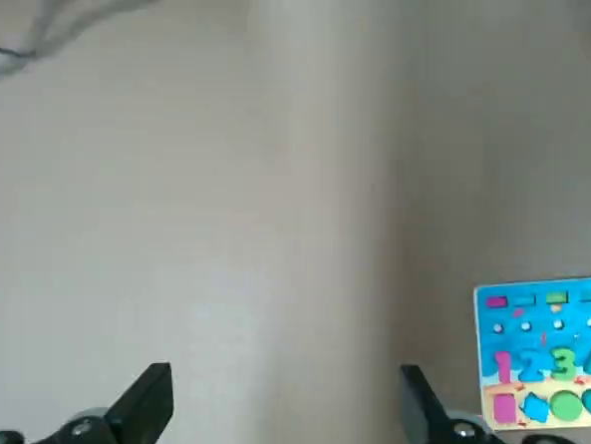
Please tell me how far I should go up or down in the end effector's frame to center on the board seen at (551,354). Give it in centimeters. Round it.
12 centimeters down.
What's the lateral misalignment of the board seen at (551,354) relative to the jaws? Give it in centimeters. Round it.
30 centimeters right.
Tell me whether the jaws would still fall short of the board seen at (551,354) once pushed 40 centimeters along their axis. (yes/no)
no
